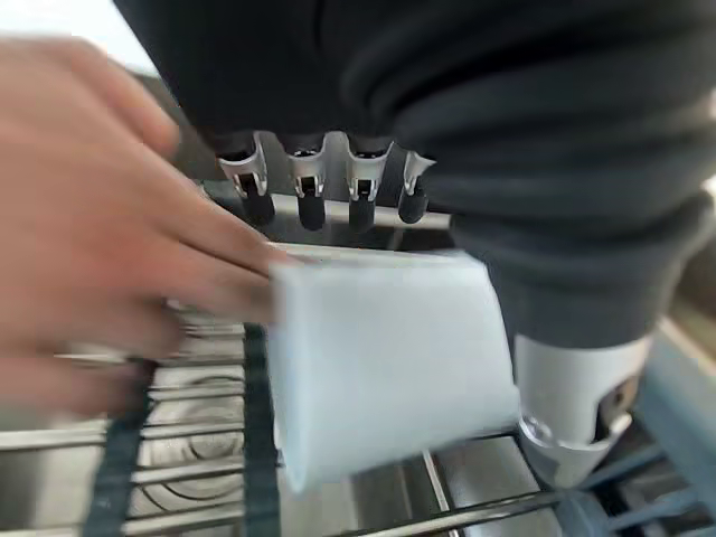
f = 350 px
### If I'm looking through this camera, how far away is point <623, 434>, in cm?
14.6 cm.

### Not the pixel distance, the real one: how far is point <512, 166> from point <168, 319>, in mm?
91 mm.

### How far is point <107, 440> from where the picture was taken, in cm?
9.6 cm.

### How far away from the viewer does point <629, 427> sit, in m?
0.145 m.

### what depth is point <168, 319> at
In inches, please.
3.7 in.

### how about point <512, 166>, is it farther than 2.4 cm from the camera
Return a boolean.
True

